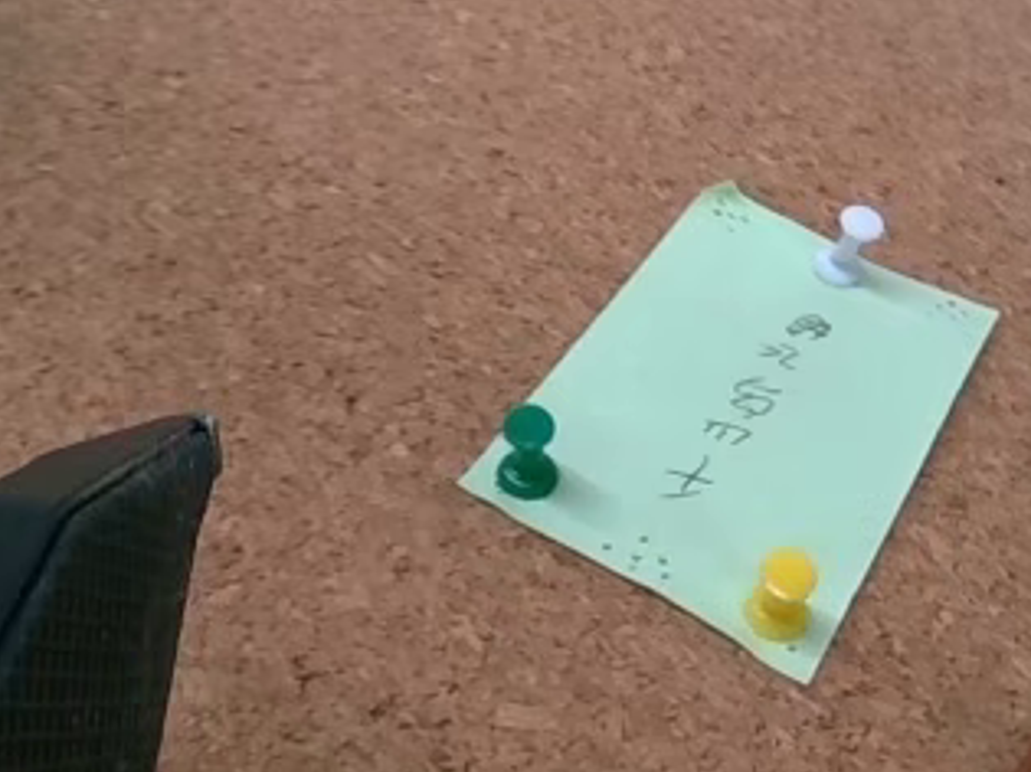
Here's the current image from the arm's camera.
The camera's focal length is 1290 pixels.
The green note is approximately 5cm in width.
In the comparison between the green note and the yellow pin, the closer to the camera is the yellow pin.
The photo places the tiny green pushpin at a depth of 17cm.
